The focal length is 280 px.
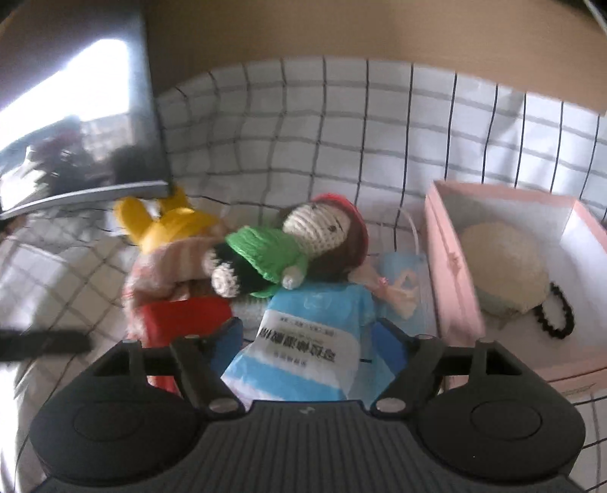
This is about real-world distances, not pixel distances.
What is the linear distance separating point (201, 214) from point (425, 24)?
0.298 m

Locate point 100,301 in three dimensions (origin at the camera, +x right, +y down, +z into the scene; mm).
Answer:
(-233, 51, 256)

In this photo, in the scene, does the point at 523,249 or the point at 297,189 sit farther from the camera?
the point at 297,189

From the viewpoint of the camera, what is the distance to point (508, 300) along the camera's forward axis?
17.6cm

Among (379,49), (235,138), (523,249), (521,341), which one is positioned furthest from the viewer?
(235,138)

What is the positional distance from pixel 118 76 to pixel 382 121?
0.268 metres

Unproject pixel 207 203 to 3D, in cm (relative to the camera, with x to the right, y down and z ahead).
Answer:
(-11.6, -6.0, 31.2)

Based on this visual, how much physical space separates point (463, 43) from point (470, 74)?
36mm

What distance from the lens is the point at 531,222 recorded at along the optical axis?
0.244 meters

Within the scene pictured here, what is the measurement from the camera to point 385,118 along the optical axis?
276 millimetres

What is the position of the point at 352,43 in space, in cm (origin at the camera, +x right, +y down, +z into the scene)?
(4.6, -22.4, 23.8)

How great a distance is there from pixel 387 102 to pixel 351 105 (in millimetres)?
40

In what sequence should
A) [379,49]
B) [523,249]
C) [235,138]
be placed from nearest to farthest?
[523,249], [379,49], [235,138]

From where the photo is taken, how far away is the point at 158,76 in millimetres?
298

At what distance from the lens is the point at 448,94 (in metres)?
0.242

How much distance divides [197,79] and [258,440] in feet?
1.253

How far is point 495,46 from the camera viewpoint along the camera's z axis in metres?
0.191

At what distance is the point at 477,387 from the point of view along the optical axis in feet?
0.190

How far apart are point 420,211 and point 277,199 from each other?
14.9cm

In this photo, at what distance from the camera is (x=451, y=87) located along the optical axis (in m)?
0.236

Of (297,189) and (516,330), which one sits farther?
(297,189)

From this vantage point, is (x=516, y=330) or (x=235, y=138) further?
(x=235, y=138)

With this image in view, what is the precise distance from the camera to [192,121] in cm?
32.0
